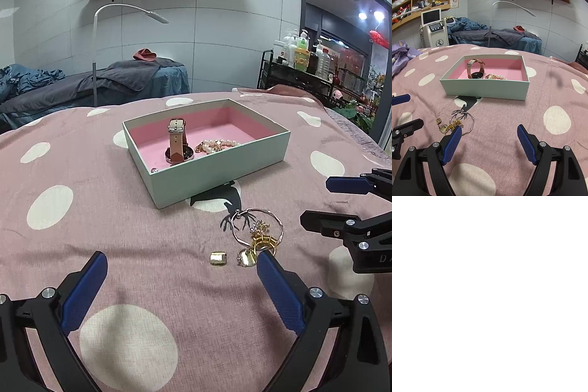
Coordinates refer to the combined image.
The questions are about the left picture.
Please report the distance between the lens and the pale green box at column 213, row 176. ~213 mm.
How far does the spot at pixel column 303, row 289 lie from the point of view of this shot? ~73 mm.
Roughly how much farther back than the small gold square at column 219, row 257 is the watch at column 177, row 141? ~75 mm.
How far is the spot at pixel column 113, row 186 from where the picture was taken? ~217 mm.
